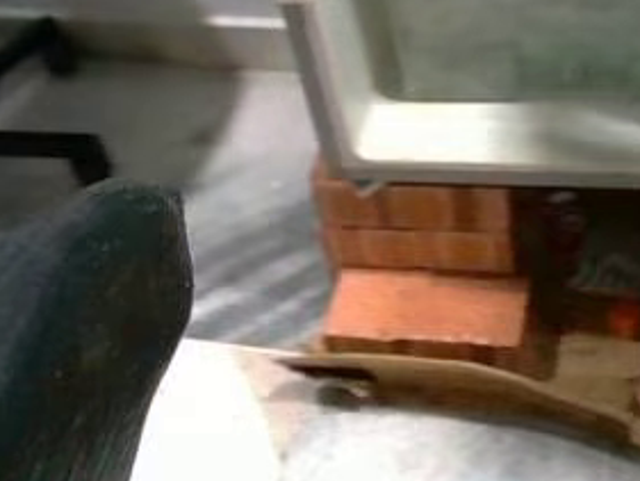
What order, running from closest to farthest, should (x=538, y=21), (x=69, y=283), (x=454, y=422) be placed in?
(x=69, y=283)
(x=538, y=21)
(x=454, y=422)

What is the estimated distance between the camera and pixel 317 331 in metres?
1.016

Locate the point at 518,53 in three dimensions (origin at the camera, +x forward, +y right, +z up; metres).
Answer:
(0.812, 0.178, 0.169)

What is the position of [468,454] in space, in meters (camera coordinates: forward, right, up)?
(0.879, 0.140, -0.203)

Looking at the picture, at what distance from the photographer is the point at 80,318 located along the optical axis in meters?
0.075

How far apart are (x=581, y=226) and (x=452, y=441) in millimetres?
287

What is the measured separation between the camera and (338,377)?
0.932 metres

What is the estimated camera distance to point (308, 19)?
734 millimetres

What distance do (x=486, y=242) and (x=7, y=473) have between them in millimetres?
855

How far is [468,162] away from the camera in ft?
2.665

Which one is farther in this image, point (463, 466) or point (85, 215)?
point (463, 466)

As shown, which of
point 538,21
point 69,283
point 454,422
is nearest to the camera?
point 69,283

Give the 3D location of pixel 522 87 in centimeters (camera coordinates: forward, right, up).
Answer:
(83.5, 18.7, 14.2)

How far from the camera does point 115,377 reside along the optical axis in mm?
84

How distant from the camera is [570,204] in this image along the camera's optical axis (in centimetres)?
101.3

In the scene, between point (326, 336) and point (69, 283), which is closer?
point (69, 283)

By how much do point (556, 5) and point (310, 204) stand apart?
47.0 centimetres

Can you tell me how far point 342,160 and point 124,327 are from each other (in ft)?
2.508

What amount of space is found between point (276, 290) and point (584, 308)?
1.138 feet

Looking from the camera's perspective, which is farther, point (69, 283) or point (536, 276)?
point (536, 276)

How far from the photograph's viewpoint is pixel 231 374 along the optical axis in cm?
100.3

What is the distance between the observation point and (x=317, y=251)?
1098 millimetres

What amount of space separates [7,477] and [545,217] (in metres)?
0.915
